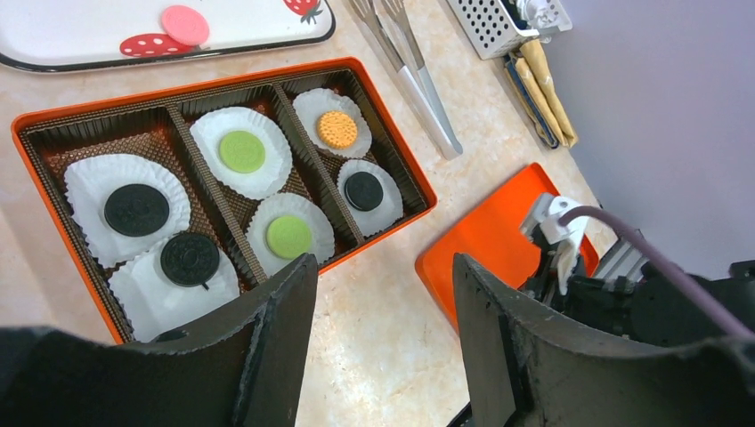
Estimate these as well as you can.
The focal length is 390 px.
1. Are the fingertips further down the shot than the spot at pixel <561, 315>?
No.
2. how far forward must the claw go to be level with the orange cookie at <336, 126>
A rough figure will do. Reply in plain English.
About 29 cm along the axis.
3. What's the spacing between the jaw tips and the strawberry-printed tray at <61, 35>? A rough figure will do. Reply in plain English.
About 39 cm from the strawberry-printed tray at <61, 35>.
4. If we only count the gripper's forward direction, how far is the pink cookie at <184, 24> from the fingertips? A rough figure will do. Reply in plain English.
Something like 33 cm.
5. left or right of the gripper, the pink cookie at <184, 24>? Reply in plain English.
Pretty sure it's left.
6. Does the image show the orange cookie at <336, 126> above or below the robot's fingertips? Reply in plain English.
The orange cookie at <336, 126> appears above the robot's fingertips in the image.
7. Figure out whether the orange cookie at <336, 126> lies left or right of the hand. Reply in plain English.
Left, judging by the image.
